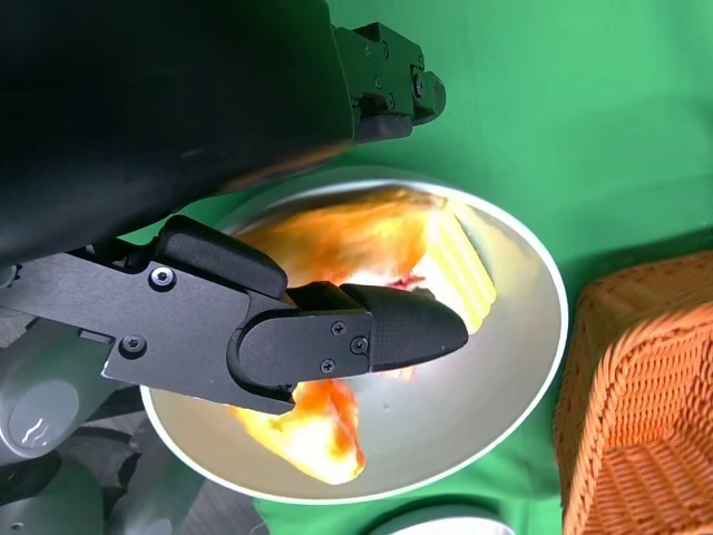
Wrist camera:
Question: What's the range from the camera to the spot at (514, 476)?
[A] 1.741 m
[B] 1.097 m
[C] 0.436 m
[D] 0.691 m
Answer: C

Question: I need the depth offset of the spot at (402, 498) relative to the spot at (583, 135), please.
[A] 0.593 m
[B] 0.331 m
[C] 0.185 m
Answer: C

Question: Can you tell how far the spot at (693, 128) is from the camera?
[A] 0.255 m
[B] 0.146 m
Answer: A

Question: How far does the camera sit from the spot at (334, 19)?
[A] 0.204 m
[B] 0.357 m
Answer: A

